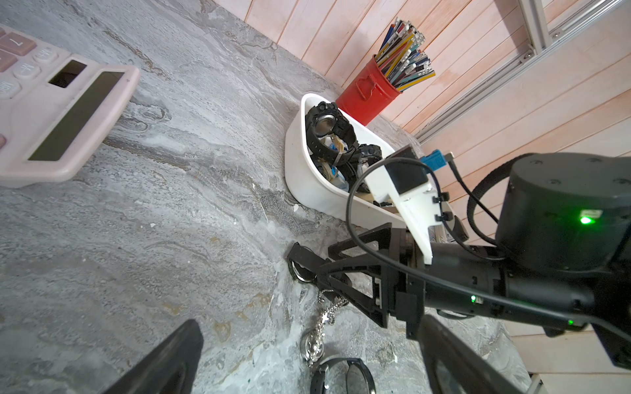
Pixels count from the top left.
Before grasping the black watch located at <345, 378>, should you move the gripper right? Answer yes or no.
yes

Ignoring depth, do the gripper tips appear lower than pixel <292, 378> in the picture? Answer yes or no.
no

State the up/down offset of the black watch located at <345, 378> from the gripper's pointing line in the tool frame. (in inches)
down by 6.7 inches

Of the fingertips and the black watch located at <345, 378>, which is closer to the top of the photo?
the fingertips

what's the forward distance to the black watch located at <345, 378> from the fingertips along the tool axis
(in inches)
2.6 inches

